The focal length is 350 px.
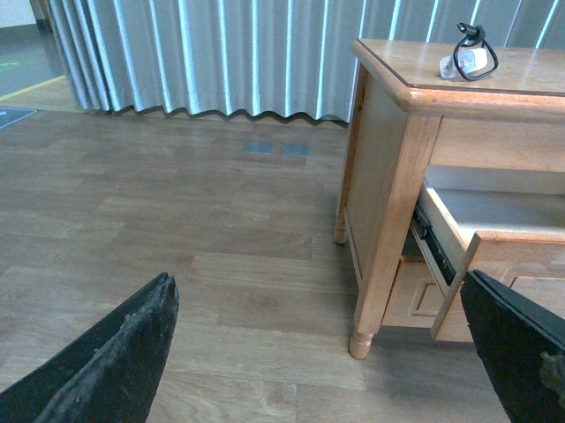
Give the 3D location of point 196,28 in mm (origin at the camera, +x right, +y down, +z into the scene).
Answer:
(-405, -887, 1645)

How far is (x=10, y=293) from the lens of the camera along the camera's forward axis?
0.797 meters

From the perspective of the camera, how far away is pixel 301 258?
0.933m

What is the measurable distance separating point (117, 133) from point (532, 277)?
5.711 feet

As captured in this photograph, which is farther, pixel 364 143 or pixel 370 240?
pixel 364 143

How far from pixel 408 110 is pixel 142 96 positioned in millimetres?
1787

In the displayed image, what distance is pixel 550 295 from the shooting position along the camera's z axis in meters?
0.347

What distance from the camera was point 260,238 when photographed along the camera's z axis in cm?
100.3

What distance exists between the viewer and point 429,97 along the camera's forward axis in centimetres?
37.2

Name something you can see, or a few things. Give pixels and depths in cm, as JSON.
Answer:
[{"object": "wood floor", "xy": [177, 221], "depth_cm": 106.2}]

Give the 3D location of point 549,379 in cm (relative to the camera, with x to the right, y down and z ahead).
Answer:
(5.4, 3.3, 7.1)

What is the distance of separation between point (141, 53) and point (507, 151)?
5.814ft

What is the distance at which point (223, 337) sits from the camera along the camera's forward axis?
28.15 inches

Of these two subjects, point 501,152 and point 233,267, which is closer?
point 501,152

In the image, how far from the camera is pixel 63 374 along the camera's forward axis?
6.1cm

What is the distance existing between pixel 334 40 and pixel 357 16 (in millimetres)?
144

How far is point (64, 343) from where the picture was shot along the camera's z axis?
27.19 inches
